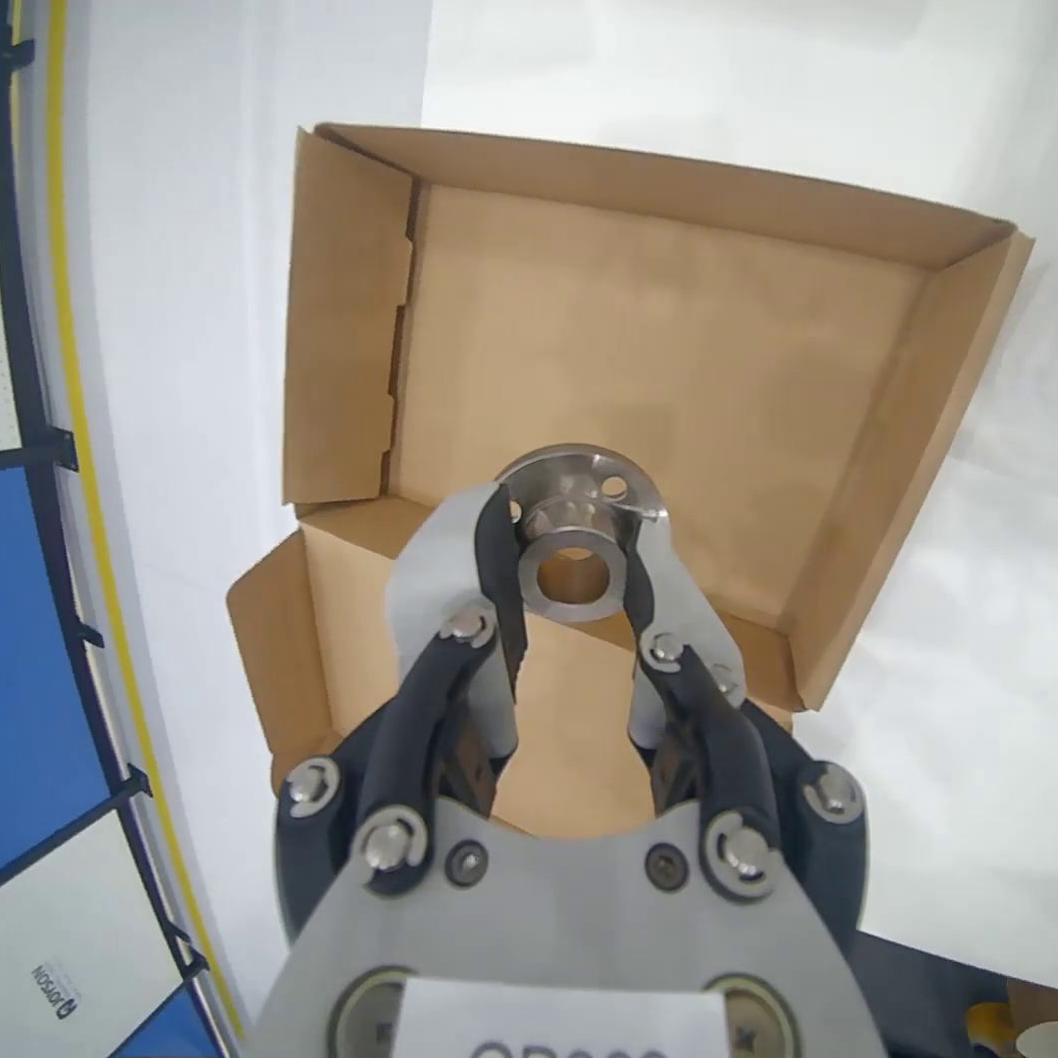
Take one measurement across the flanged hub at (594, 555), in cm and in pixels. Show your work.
True span ≈ 5.0 cm
Endpoints: (571, 445), (608, 616)
Apparent span = sqrt((608 - 571)^2 + (616 - 445)^2) = 175 px
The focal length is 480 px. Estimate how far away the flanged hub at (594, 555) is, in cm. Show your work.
Depth = focal length * true span / apparent span = 480 * 5.0 / 175 = 13.7 cm
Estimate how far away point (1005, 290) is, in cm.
15.5
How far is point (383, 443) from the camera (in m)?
0.324
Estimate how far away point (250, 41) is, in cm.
78.5
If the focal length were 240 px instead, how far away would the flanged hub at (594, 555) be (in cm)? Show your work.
Depth = focal length * true span / apparent span = 240 * 5.0 / 175 = 6.9 cm
